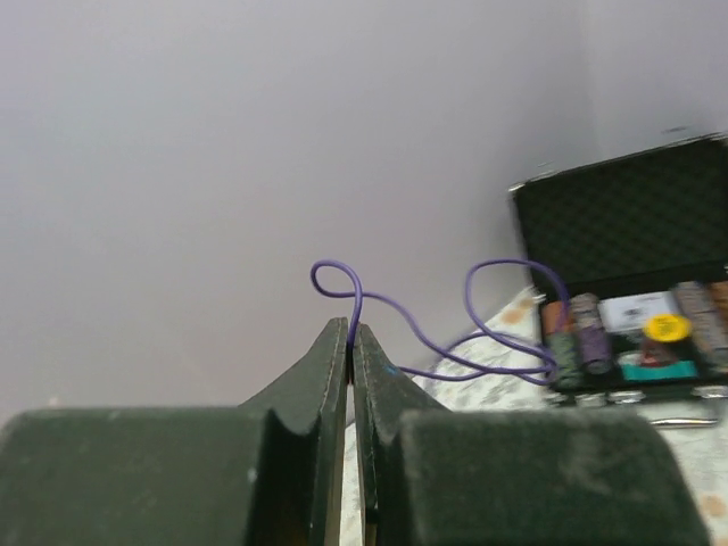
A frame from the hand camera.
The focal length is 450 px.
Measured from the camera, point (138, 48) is 0.47 meters away.
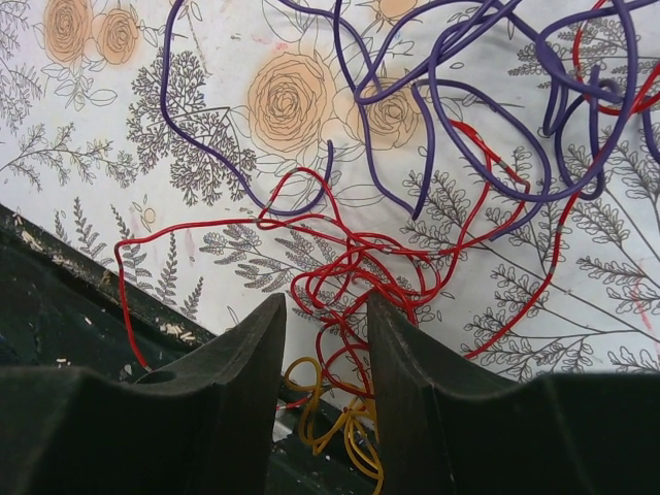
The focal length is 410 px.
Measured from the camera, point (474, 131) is 0.13 meters away.
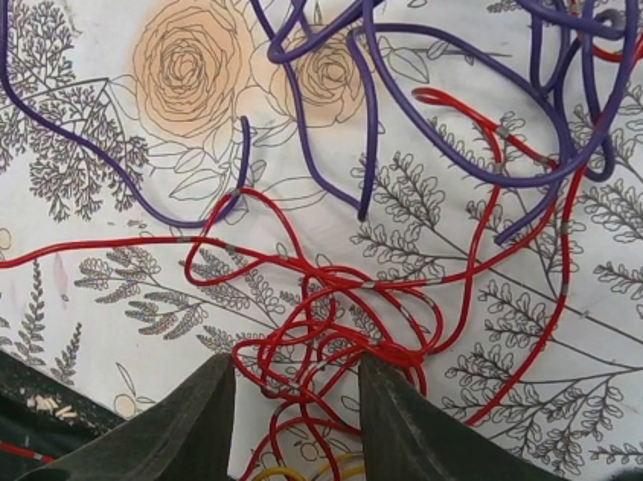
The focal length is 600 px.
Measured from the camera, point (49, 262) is 0.19 meters away.
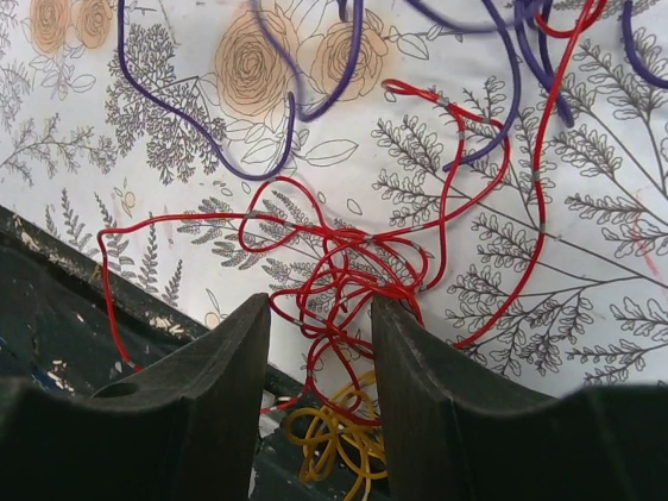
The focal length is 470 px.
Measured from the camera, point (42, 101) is 0.25 meters away.
